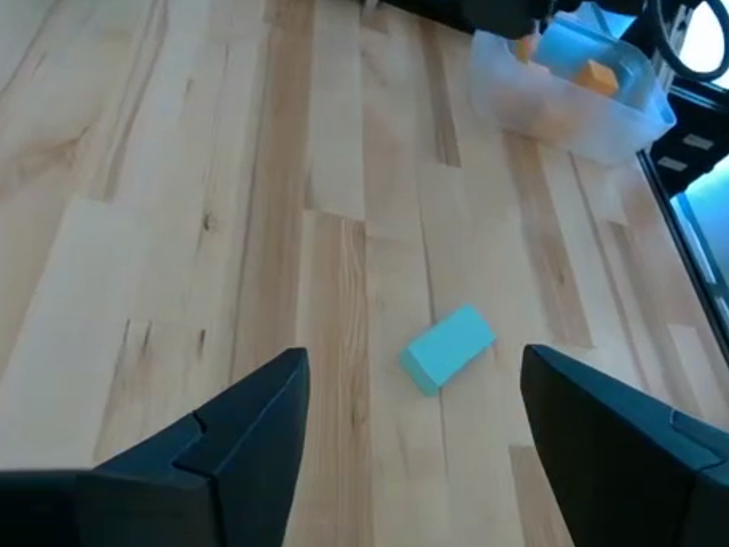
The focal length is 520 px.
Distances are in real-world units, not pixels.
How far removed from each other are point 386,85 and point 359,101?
4.2 centimetres

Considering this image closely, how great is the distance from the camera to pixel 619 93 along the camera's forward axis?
21.45 inches

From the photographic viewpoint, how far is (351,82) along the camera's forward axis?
1.431ft

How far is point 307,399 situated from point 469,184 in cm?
34.8

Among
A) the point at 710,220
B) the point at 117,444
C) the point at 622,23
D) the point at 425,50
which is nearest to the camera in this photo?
the point at 117,444

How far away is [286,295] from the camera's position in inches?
11.92

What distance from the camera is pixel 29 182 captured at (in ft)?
0.924

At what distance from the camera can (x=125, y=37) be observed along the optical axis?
0.368 m

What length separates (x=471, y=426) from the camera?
0.301 metres

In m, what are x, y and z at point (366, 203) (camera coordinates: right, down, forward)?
(0.001, -0.050, 0.367)

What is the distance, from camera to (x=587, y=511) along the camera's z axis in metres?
0.080

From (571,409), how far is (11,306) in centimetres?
25.8

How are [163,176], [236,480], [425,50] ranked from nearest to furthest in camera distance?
[236,480] < [163,176] < [425,50]

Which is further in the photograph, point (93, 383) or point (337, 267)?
point (337, 267)

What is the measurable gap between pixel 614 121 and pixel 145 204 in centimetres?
40.6

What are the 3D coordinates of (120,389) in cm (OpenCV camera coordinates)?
(-11.5, 5.5, 24.2)

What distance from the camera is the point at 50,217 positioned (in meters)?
0.275

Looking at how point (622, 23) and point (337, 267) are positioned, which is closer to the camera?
point (337, 267)

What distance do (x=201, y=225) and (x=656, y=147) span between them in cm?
65.0

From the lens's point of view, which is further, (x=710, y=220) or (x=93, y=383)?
(x=710, y=220)

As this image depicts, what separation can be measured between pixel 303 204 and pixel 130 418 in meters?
0.170

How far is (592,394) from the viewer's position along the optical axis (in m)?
0.079

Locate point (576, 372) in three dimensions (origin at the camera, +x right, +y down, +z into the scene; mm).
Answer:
(37, 17, 89)
